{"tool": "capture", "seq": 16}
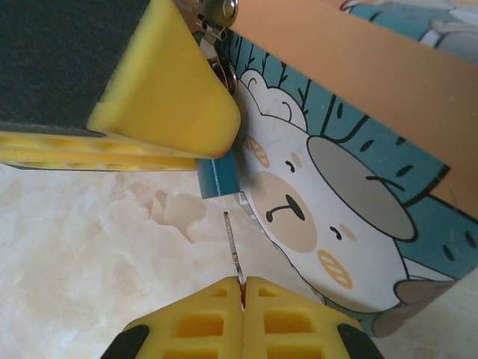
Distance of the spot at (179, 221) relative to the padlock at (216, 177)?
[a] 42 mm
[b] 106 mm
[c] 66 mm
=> b
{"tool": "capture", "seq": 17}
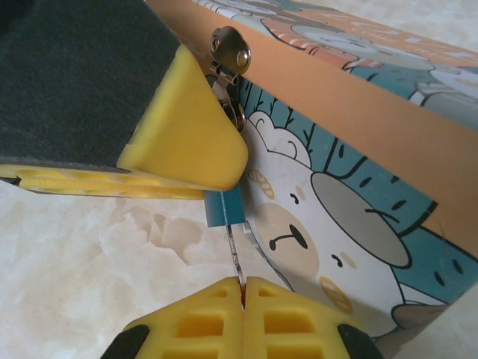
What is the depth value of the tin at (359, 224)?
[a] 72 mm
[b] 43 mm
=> a
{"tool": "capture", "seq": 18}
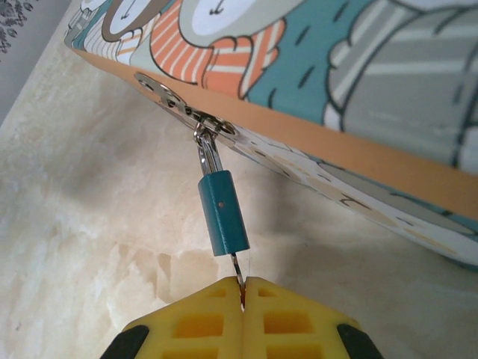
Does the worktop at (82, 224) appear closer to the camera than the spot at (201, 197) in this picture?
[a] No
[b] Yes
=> a
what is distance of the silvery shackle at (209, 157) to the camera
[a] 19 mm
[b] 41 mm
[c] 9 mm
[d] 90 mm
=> d
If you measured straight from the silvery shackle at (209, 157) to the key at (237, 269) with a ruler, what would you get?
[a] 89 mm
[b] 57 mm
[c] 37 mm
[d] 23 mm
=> c
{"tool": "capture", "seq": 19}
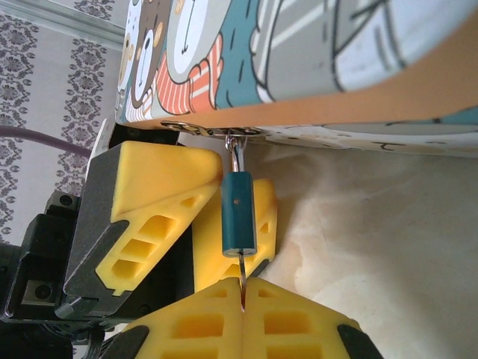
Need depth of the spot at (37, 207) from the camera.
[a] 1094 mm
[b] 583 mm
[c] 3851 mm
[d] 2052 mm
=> b
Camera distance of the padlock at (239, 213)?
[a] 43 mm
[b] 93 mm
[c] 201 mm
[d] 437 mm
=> b
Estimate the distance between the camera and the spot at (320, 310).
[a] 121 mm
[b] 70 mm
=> b
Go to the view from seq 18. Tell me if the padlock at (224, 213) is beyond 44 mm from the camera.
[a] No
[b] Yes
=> b
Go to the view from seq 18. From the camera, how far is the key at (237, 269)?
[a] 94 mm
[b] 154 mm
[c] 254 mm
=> a
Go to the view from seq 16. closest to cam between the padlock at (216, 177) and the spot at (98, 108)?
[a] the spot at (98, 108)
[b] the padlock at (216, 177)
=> a
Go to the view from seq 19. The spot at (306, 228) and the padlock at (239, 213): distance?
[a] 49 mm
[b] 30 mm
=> a
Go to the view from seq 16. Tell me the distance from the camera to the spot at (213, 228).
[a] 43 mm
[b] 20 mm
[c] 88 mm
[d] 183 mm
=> d
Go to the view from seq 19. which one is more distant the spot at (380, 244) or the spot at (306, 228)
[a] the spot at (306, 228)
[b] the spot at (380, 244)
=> a
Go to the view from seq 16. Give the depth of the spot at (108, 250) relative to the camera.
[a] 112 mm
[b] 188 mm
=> b
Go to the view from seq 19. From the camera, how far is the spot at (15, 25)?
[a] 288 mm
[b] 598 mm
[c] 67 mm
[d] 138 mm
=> b
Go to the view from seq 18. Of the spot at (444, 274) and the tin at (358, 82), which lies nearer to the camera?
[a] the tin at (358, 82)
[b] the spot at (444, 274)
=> a
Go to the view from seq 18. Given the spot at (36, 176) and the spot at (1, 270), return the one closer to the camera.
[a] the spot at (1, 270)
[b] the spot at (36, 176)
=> a
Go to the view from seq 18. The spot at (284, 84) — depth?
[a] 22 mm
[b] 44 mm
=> b
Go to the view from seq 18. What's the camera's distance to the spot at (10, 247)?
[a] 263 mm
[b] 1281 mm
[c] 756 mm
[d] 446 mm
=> a
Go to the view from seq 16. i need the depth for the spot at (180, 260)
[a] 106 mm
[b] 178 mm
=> b
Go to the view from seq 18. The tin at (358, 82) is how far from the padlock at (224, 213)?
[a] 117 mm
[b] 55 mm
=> b
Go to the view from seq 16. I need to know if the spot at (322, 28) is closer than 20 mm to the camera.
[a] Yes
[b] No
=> b
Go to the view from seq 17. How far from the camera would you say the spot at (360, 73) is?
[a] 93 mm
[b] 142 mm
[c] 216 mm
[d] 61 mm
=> d
